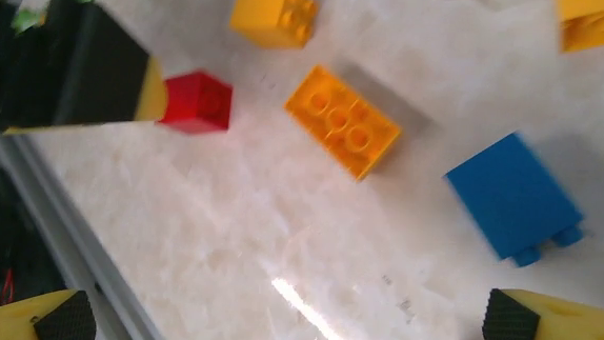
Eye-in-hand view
- Where would you grab the blue lego at (515,196), its left or right side, to pull it out toward the nearest side edge of the image?
(1) right
(2) left
- 1
- If a robot sorting these two by position mixed up its rule and ordered them right-to-left instead of left-to-right, which comes first, the orange lego at (343,121) or the blue lego at (515,196)?
(1) the orange lego
(2) the blue lego
- 2
